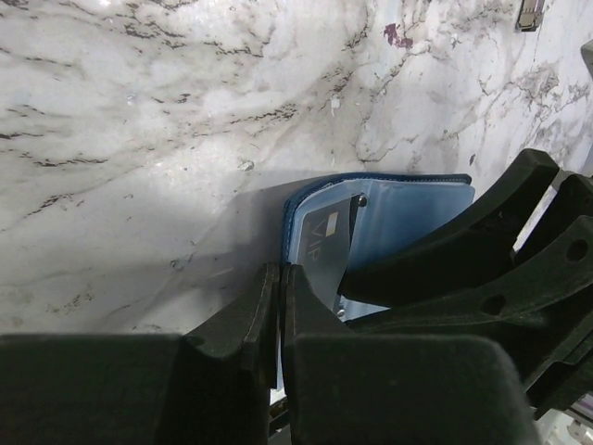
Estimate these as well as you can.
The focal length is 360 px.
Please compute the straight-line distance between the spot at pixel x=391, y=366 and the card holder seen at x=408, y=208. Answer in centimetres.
17.9 cm
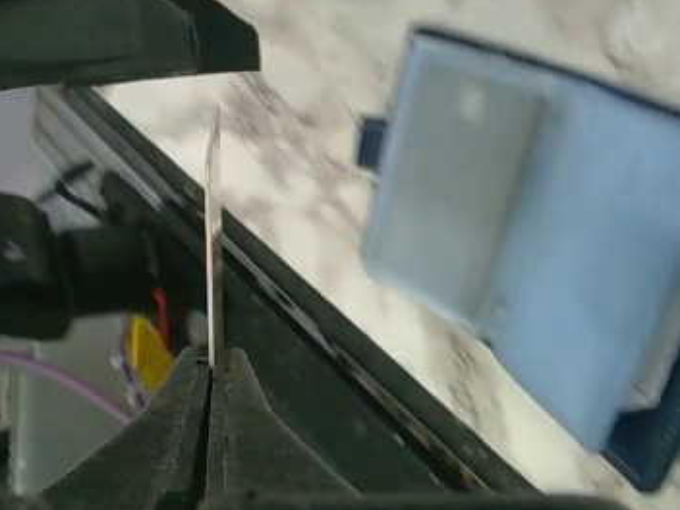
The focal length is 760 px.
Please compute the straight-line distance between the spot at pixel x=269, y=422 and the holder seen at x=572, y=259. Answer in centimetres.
16.3 cm
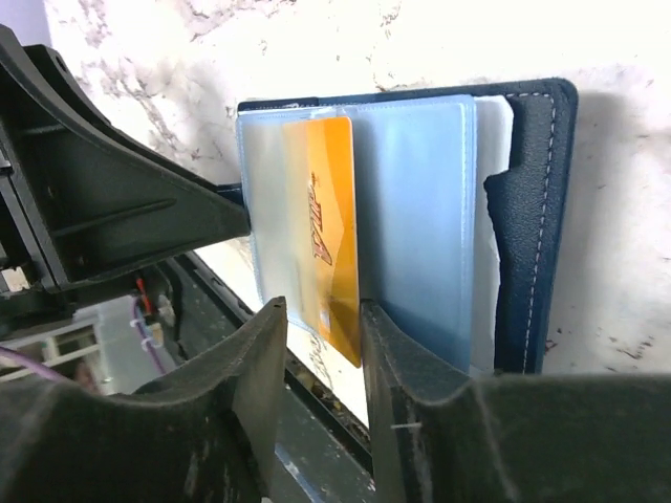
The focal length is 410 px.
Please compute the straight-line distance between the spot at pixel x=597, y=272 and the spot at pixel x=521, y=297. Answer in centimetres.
1.9 cm
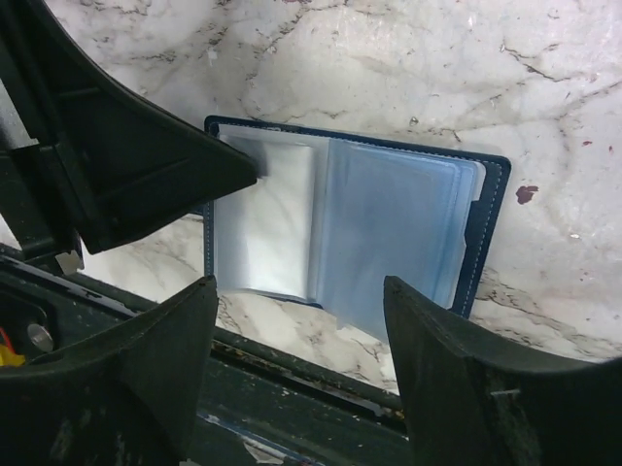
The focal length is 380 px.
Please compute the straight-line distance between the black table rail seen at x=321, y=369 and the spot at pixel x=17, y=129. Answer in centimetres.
20.6 cm
